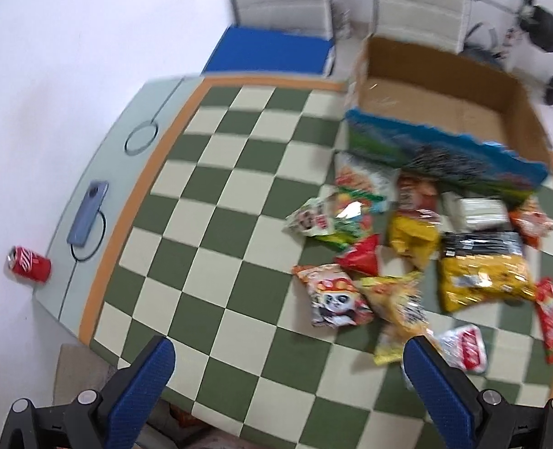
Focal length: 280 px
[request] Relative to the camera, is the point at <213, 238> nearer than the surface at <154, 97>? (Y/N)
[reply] Y
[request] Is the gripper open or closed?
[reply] It is open.
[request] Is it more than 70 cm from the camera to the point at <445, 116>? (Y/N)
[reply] N
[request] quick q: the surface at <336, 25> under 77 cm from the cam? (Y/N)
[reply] N
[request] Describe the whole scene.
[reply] A table with a green and cream checkered top holds a scattering of colorful packets on its right side, with an open cardboard box behind them. On the left, a phone-like object and a red can sit near the table's edge, next to a white wall. Two dark blue gripper fingers show at the bottom of the view.
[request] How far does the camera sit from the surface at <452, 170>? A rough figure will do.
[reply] Roughly 36 cm
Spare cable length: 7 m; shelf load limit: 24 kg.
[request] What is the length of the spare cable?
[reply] The spare cable is 7 m long.
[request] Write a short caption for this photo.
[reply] Colorful snack packets lie on a green and cream checkered surface in front of an open cardboard box.
